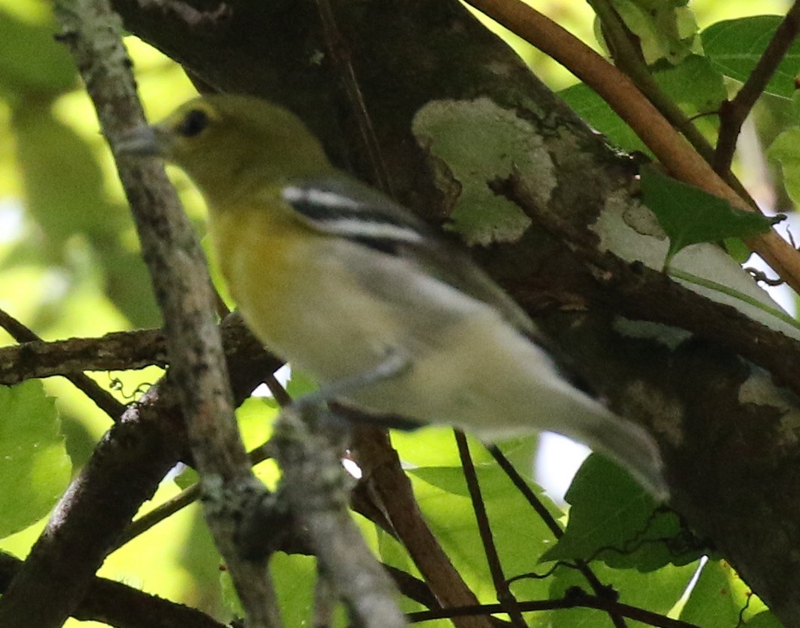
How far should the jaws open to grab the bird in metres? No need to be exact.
0.04 metres.
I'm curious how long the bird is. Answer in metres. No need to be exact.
0.13 metres.
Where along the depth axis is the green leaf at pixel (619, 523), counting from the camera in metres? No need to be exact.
0.41 metres.
